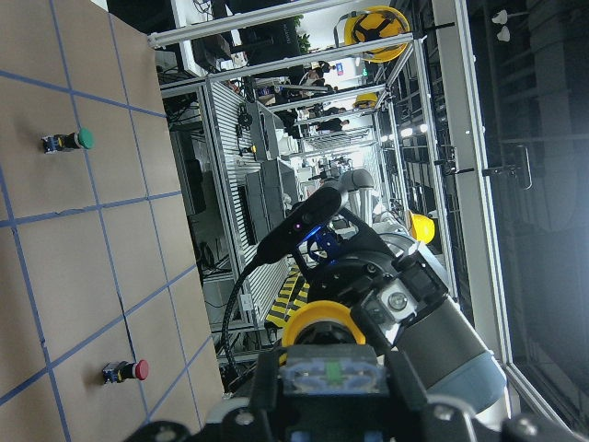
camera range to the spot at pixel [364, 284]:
28.6 cm
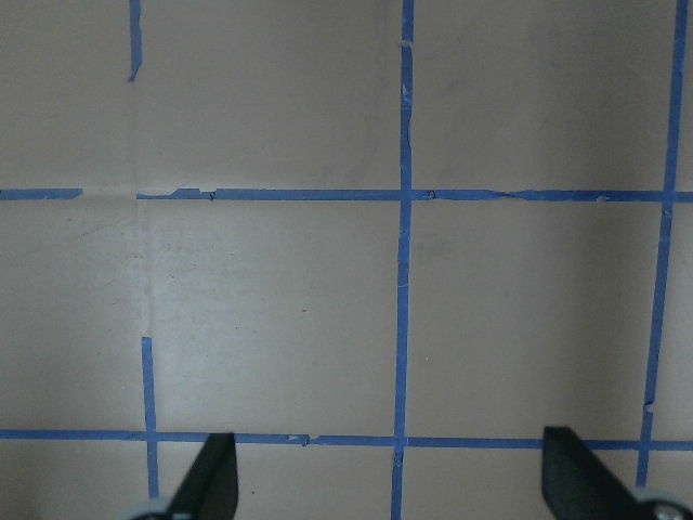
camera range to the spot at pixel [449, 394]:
49.4 cm
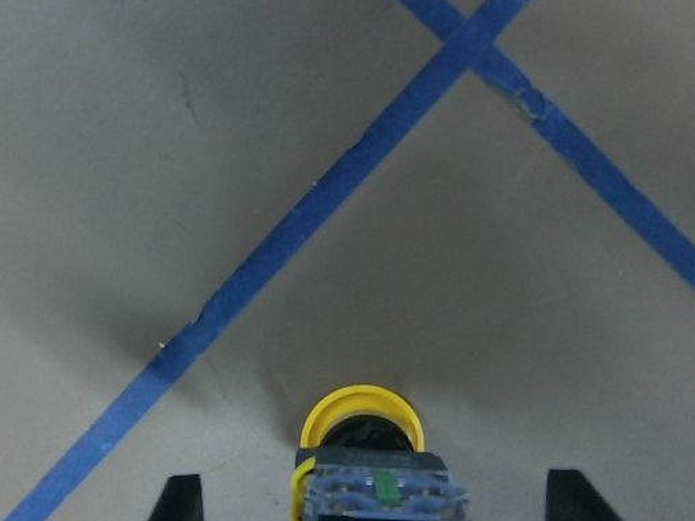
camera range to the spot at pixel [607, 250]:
20.3 cm
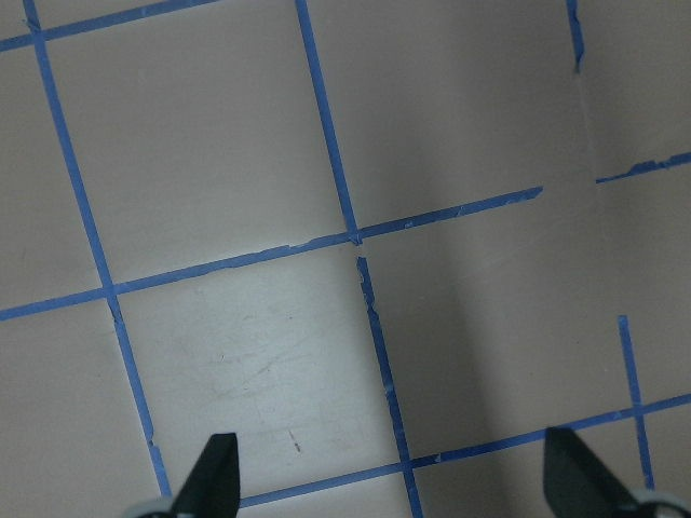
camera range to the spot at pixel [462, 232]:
48.5 cm
